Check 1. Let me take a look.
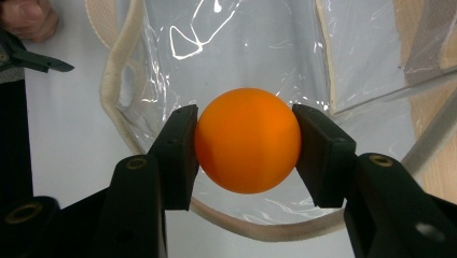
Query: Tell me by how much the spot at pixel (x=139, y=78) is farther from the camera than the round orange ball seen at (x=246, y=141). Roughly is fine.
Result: Taking the round orange ball seen at (x=246, y=141) as the reference, the spot at pixel (x=139, y=78) is farther away by 8 inches.
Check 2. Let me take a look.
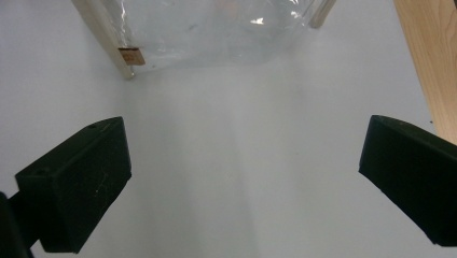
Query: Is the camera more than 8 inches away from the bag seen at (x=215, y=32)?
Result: Yes.
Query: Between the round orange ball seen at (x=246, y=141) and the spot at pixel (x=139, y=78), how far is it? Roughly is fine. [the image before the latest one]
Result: Measured in 3D, the distance from the spot at pixel (x=139, y=78) to the round orange ball seen at (x=246, y=141) is 10 inches.
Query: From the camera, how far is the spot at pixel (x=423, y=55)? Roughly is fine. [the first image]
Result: The spot at pixel (x=423, y=55) is at a depth of 6 inches.
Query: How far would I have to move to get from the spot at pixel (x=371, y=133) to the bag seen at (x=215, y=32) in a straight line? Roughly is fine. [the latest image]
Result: distance from the spot at pixel (x=371, y=133) to the bag seen at (x=215, y=32) is roughly 9 inches
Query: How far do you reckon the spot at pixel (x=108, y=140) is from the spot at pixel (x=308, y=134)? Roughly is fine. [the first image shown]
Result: distance from the spot at pixel (x=108, y=140) to the spot at pixel (x=308, y=134) is roughly 11 inches
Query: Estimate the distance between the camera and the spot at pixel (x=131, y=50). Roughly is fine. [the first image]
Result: The depth of the spot at pixel (x=131, y=50) is 4 inches.
